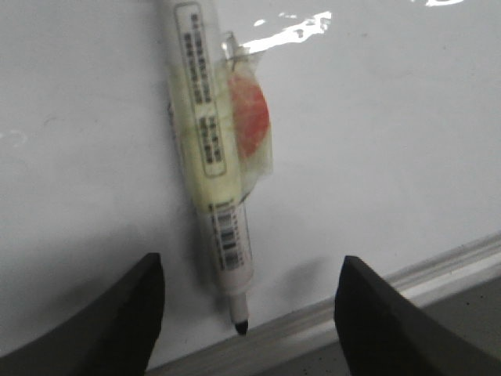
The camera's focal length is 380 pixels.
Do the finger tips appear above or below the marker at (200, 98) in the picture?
In the picture, the finger tips are below the marker at (200, 98).

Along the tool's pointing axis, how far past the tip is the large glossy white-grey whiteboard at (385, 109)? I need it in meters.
0.035 m from the fingertips.

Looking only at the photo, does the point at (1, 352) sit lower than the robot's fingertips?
Yes.

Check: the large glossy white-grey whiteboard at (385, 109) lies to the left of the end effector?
no

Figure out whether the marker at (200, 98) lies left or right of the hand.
It's left for the marker at (200, 98).

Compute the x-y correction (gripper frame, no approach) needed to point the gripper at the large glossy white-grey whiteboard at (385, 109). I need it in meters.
Move the gripper 0.047 m to the right and 0.045 m up.

